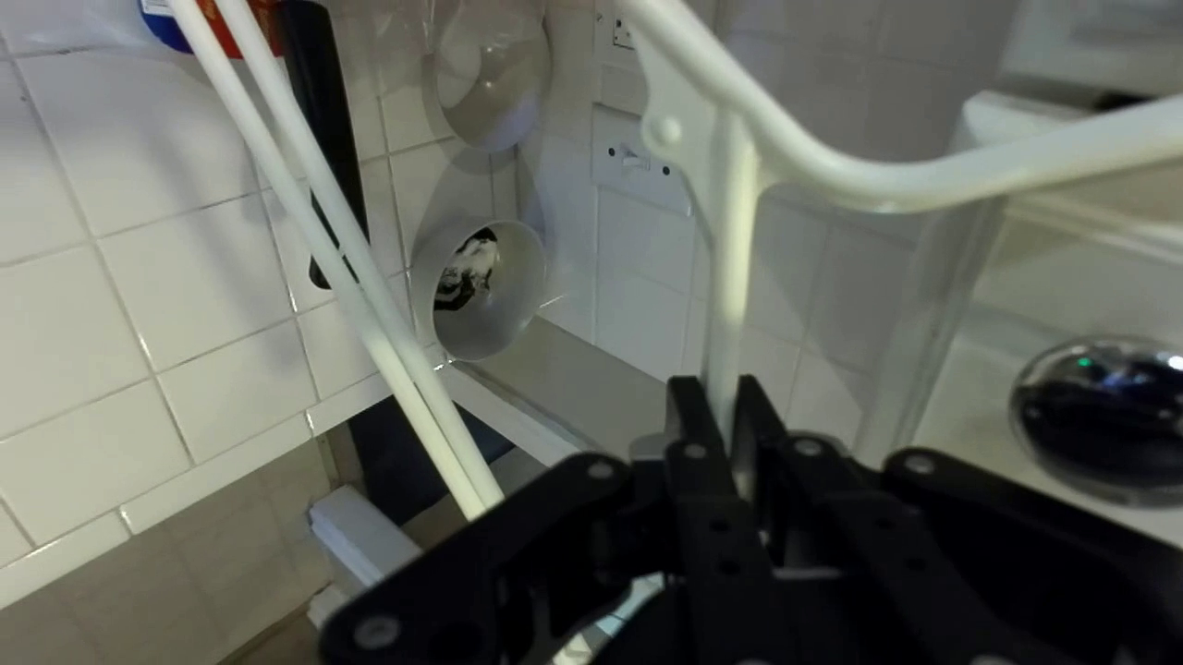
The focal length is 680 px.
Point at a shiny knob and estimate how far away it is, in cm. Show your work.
Pixel: (1105, 420)
Endpoints: (1095, 336), (1095, 494)
Size in the image = 494 - 336 = 158 px
Actual size ≈ 2.7 cm
Distance from the camera = focal length · actual size / size in the image = 680 · 2.7 / 158 = 11.6 cm
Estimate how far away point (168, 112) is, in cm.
44.8
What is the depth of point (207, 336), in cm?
52.9
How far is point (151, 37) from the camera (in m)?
0.424
